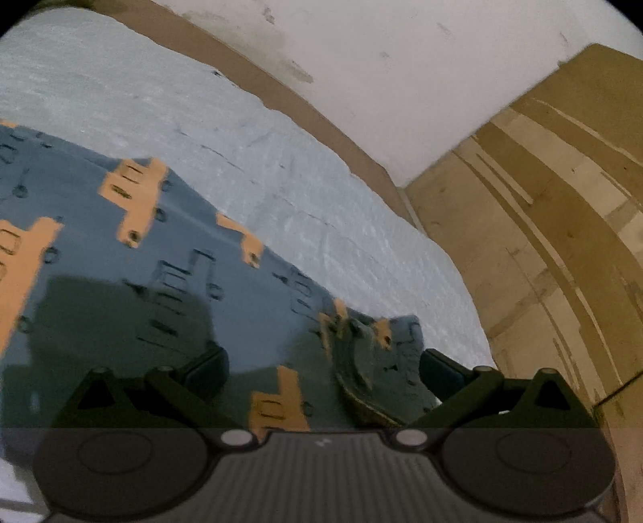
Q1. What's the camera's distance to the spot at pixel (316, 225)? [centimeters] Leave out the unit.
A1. 35.3

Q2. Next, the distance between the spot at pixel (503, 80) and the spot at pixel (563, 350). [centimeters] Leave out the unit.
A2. 131.9

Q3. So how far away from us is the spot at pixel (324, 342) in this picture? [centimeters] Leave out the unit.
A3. 22.2

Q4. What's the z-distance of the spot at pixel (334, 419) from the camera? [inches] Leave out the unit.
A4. 7.2

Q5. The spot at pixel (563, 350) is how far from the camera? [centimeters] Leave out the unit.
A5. 61.6

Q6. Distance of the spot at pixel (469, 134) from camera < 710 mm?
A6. no

